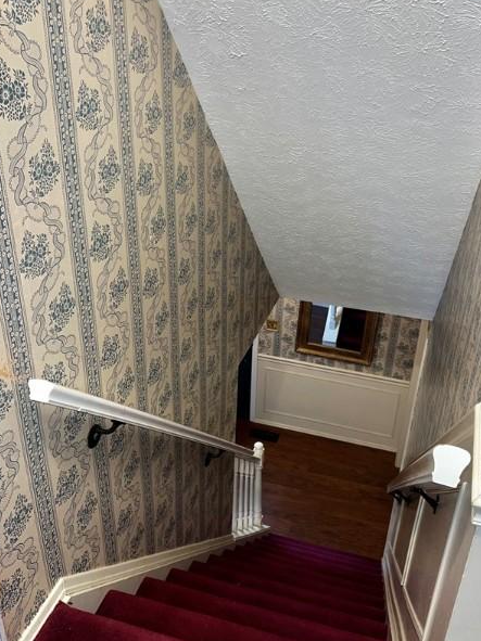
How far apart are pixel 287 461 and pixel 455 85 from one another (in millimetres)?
4556

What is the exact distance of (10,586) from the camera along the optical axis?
4.56 feet

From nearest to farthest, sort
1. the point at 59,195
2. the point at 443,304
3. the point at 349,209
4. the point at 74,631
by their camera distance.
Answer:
the point at 59,195 < the point at 74,631 < the point at 349,209 < the point at 443,304

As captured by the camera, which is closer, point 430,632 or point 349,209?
point 430,632

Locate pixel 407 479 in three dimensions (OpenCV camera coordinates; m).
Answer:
(0.74, 0.71, 2.28)

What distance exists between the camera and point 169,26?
5.42 feet

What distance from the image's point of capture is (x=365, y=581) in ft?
10.9

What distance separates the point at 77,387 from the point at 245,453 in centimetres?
195

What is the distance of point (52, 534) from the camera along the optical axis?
1.52 metres

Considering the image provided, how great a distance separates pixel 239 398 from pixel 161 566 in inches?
153

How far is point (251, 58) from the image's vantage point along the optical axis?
1.69 m

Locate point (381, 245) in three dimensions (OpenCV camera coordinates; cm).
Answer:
(72, -38, 265)

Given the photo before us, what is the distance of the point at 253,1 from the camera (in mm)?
1480

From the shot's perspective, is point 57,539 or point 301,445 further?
point 301,445

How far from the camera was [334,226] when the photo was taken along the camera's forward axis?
101 inches

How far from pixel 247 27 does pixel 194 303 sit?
1.12 metres

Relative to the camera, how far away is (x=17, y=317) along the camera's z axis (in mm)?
1207

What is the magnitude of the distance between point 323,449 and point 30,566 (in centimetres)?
460

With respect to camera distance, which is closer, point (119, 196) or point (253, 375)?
point (119, 196)

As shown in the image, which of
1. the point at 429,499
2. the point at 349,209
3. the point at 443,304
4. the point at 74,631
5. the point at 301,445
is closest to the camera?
the point at 74,631

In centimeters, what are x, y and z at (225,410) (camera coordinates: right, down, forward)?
(-9, 54, 312)

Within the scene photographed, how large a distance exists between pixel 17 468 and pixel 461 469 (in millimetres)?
1081

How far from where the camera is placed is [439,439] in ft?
6.73
